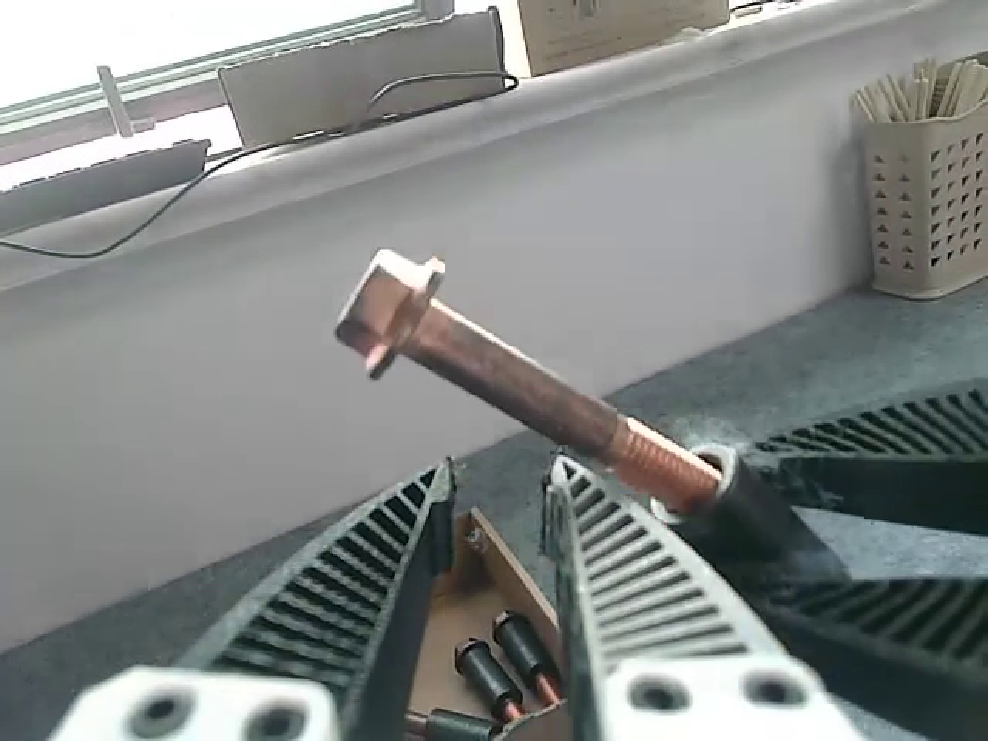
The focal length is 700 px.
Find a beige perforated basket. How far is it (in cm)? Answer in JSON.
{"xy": [928, 165], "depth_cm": 55.7}
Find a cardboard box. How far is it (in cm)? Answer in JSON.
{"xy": [550, 34], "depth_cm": 53.3}
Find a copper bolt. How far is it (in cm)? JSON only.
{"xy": [392, 315], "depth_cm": 11.3}
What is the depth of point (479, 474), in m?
0.551
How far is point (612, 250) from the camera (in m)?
0.567
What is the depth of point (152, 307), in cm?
45.6
